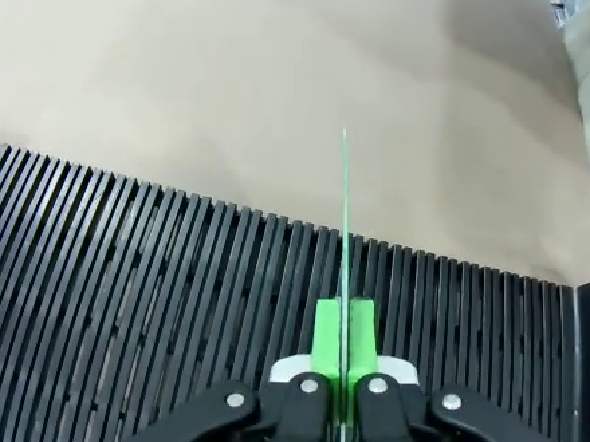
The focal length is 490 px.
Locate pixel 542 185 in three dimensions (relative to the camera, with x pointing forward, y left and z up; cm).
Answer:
(36.4, -20.6, 2.8)

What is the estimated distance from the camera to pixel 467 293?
0.288 metres

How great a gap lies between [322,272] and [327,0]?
275 mm

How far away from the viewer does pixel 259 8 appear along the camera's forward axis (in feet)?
1.304

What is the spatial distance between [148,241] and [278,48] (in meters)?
0.201

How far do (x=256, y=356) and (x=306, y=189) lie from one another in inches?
4.83

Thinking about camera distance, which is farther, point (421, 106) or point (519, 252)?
point (421, 106)

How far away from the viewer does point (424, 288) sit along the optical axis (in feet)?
0.934

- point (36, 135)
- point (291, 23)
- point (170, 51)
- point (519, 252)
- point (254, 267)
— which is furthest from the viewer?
point (291, 23)

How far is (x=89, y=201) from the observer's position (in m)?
0.273

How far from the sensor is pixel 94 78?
337 mm

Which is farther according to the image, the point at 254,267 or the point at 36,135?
the point at 36,135

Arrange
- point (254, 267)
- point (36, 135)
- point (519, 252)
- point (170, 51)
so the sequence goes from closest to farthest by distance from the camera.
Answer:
point (254, 267)
point (36, 135)
point (519, 252)
point (170, 51)

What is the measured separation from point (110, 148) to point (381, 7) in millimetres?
285

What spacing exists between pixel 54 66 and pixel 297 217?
228 millimetres

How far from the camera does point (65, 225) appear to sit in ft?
0.868

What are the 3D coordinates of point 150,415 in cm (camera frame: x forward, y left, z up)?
(22.8, 7.5, -10.0)

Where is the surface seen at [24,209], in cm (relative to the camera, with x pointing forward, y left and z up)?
(26.4, 16.6, 0.5)

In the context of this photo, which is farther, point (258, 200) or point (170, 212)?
point (258, 200)

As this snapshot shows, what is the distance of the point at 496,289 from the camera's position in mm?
292

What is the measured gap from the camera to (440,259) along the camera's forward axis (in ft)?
0.969

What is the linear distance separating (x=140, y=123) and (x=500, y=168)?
281 mm

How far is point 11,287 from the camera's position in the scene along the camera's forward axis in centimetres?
24.0
